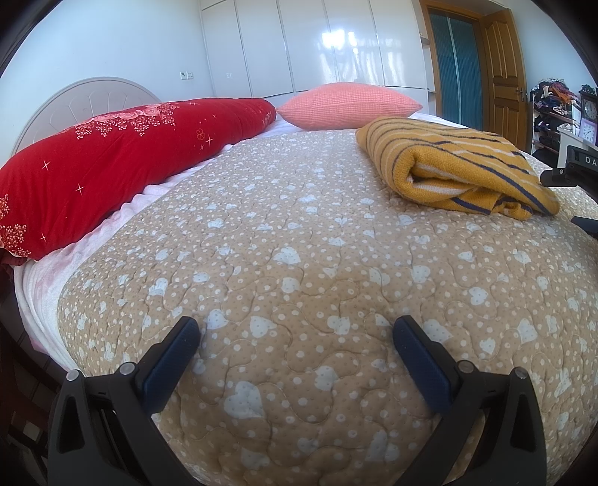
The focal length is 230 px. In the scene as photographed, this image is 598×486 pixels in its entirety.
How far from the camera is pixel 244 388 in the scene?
0.277 ft

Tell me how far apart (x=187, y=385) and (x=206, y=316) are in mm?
40

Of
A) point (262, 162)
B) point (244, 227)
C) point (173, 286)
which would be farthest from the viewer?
point (262, 162)

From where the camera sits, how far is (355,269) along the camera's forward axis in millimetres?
133

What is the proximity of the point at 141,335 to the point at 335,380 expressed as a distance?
0.369 feet

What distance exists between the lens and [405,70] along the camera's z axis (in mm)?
1378

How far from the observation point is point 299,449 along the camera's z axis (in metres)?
0.06

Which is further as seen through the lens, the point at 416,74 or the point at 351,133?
the point at 416,74

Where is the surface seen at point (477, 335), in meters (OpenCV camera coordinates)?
(0.090, 0.042, 0.081)

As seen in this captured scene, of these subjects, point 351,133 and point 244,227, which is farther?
point 351,133

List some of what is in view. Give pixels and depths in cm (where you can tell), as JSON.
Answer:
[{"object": "folded sweater", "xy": [459, 168], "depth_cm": 12.3}, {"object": "wide bed", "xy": [299, 262], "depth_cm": 14.5}, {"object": "wooden door", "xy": [504, 71]}, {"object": "pink pillow", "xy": [347, 105], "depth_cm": 52.2}, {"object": "white headboard", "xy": [74, 101]}, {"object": "long red pillow", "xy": [111, 164], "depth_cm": 32.0}]

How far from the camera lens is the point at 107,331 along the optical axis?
116 mm

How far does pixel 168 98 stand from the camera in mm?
1270

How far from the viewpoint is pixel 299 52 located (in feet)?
4.81

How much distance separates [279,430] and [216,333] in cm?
5.7

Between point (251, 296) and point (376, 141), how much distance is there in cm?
18.8

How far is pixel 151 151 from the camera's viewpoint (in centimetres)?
38.0

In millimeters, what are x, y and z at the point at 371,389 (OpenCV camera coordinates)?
(32, 57, 78)
